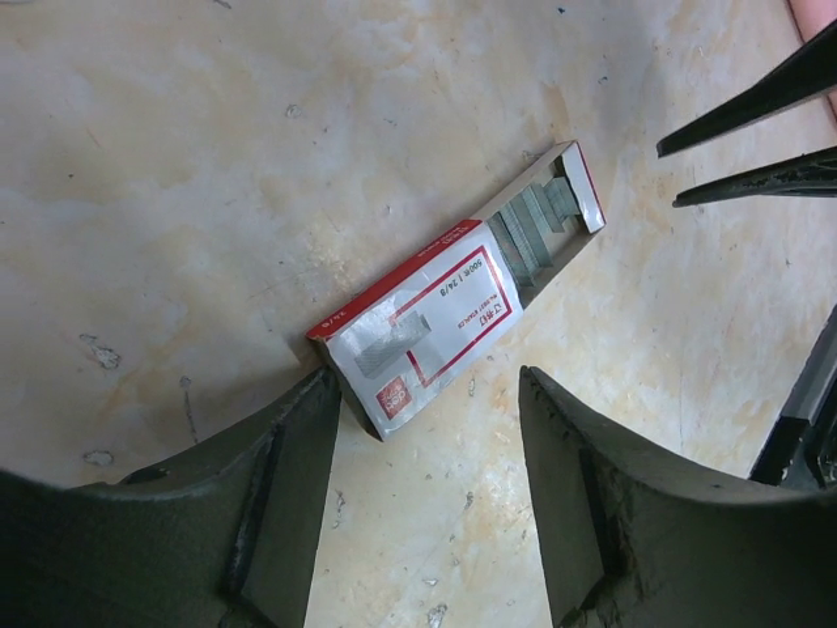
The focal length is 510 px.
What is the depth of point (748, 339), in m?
0.312
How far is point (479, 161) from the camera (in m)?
0.179
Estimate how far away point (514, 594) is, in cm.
20.9
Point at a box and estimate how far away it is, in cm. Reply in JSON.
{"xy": [411, 332], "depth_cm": 15.4}
